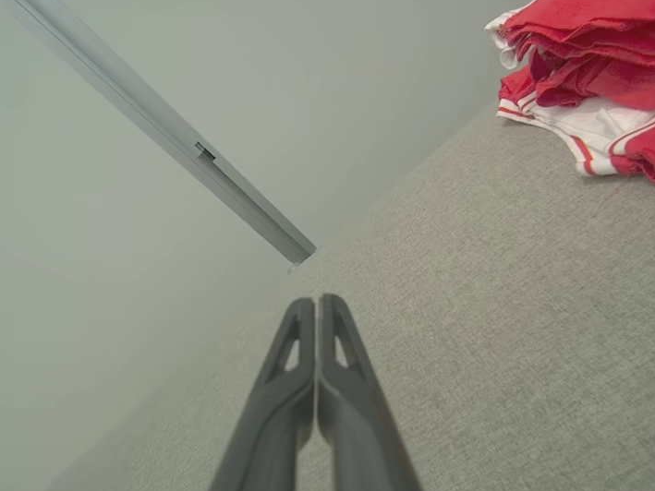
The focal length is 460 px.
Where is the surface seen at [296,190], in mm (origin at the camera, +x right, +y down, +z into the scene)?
(-54, -90, 757)

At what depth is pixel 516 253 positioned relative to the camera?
9.87 inches

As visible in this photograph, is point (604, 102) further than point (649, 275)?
Yes

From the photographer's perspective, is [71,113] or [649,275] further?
[71,113]

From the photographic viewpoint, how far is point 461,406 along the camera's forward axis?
0.205 meters

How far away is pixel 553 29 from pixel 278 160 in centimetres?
51.2

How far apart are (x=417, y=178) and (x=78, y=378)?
82.4cm

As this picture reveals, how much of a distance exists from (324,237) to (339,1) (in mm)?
357

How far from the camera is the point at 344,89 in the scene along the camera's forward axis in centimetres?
69.2

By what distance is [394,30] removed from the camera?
66.3cm

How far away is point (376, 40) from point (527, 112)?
0.388 meters

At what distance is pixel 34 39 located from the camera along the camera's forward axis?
63.5 centimetres

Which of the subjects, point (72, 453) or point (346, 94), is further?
point (72, 453)

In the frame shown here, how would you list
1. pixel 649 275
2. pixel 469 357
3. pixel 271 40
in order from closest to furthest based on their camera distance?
pixel 649 275 → pixel 469 357 → pixel 271 40

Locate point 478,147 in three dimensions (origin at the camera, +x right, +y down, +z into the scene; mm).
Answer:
(121, -80, 381)

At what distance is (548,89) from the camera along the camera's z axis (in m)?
0.307

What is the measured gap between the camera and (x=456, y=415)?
0.666 feet

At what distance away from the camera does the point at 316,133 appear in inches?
28.27

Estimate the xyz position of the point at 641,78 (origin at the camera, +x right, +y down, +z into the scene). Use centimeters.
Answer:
(16.3, -8.7, 24.5)

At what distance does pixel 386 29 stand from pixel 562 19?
441mm

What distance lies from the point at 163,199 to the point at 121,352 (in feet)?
1.114

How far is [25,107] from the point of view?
0.672 meters

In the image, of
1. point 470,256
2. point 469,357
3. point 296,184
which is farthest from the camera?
point 296,184
